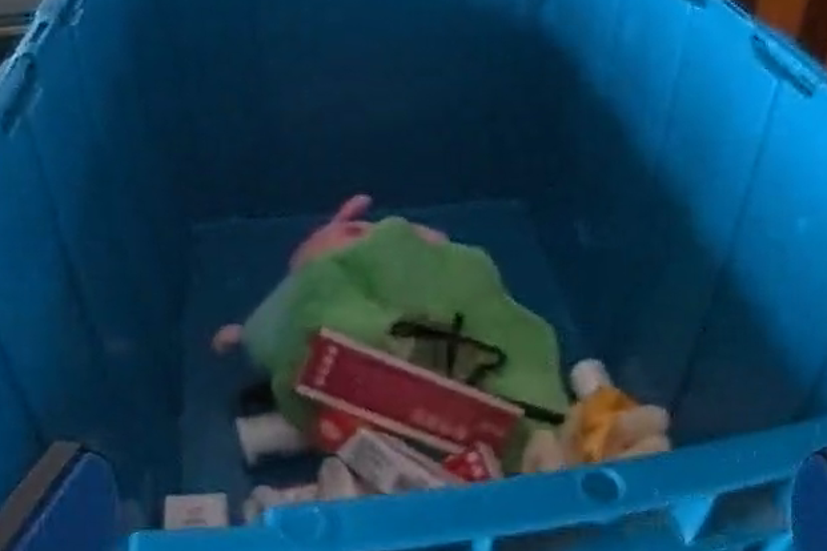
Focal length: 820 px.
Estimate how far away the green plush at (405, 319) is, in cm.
61.1
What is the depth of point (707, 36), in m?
0.462
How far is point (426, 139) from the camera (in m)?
0.745
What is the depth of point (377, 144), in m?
0.735
